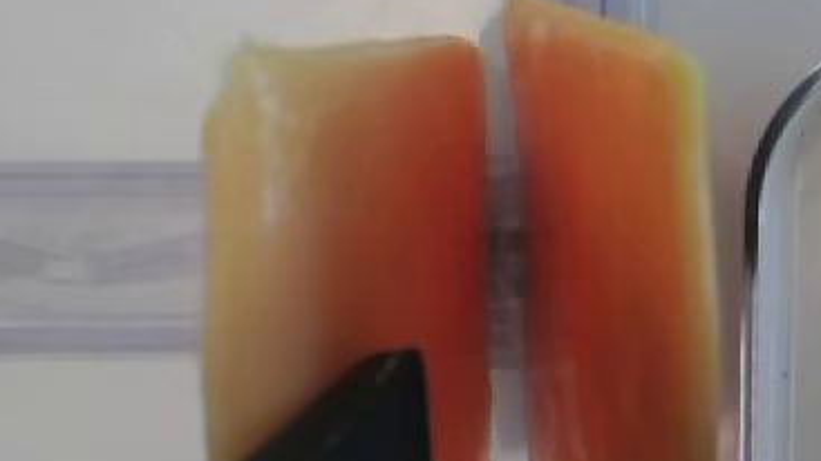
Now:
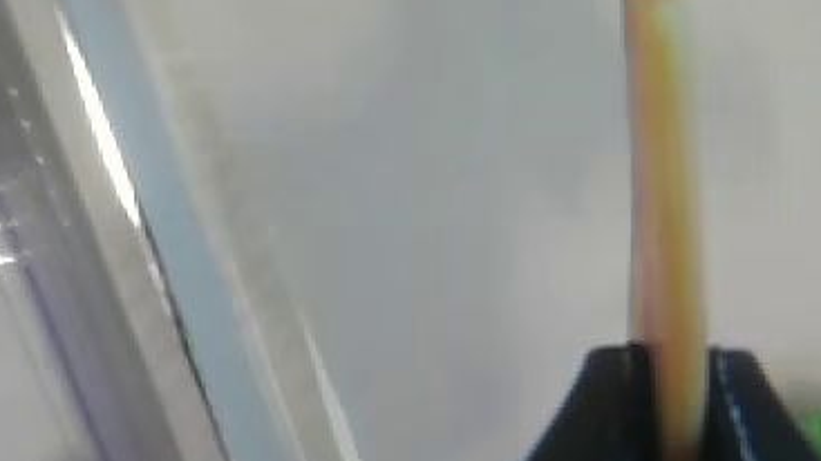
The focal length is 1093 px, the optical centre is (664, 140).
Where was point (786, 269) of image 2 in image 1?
out of view
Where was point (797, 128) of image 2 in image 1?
out of view
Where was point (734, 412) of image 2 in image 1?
on the gripper
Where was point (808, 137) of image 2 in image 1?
out of view
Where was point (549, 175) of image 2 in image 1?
out of view
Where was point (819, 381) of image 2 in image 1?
out of view
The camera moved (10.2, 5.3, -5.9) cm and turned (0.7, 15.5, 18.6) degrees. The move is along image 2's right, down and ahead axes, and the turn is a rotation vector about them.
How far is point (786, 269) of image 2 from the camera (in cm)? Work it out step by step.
In image 1: out of view, so can't triangulate
Depth by eye ≈ 32.1 cm
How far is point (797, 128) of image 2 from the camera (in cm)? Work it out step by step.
In image 1: out of view, so can't triangulate
Depth by eye ≈ 31.6 cm
